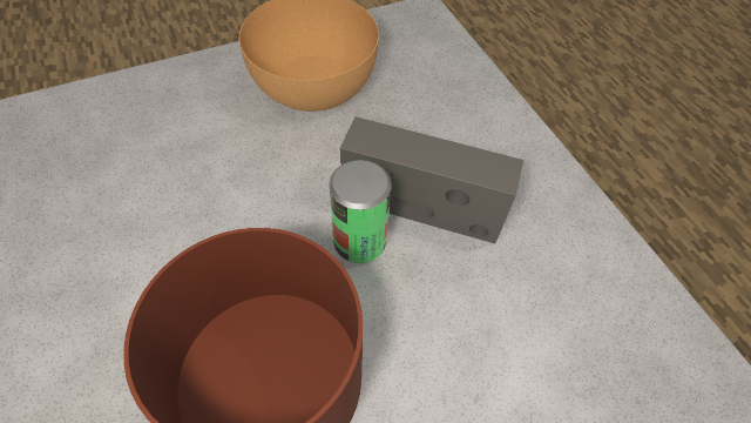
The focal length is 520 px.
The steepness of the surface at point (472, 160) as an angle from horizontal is 0°.
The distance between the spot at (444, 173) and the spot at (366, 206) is 10.5 cm.
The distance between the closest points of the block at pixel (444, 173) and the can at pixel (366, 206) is 1.9 cm.
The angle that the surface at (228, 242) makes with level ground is 90°.
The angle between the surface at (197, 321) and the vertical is 0°.
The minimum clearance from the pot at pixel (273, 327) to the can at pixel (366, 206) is 6.3 cm.
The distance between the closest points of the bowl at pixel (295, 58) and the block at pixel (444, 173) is 8.5 cm.
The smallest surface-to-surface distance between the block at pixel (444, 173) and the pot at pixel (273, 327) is 14.4 cm.
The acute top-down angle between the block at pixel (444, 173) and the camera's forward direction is 74°.
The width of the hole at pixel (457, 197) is 2.9 cm.
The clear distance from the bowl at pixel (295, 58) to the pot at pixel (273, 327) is 25.7 cm.
